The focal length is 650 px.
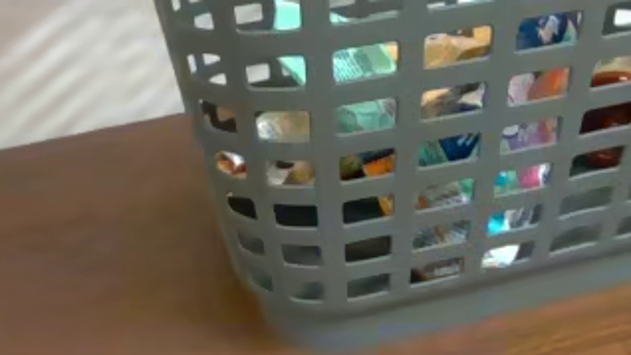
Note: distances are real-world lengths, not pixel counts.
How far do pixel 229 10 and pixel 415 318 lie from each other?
19.5cm

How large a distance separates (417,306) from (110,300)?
0.185 m

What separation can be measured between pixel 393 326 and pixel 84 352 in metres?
0.170

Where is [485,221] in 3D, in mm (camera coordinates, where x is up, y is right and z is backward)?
(-20, 76, -299)

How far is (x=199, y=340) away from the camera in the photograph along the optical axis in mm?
353

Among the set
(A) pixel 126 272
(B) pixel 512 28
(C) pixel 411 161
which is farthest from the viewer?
(A) pixel 126 272

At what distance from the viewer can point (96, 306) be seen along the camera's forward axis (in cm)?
38.2

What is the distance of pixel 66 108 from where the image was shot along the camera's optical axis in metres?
0.590

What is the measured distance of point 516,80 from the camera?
268mm

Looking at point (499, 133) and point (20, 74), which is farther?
point (20, 74)

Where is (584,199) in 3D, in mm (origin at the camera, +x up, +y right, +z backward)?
(-10, 128, -322)

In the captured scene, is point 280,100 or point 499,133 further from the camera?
point 499,133

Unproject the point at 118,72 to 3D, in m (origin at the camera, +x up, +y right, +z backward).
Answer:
(0.099, -0.186, -0.590)

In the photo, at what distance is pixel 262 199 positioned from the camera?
27.6 cm

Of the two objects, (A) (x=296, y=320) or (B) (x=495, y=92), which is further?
(A) (x=296, y=320)

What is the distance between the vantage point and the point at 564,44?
252 mm

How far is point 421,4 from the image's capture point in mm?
228

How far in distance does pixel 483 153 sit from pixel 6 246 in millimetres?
340

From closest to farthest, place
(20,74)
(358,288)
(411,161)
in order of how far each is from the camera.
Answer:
1. (411,161)
2. (358,288)
3. (20,74)

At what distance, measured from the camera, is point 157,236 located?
44.2 centimetres

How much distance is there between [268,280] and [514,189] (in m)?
0.124

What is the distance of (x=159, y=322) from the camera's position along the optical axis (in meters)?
0.367

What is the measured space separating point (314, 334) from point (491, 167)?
12.7cm
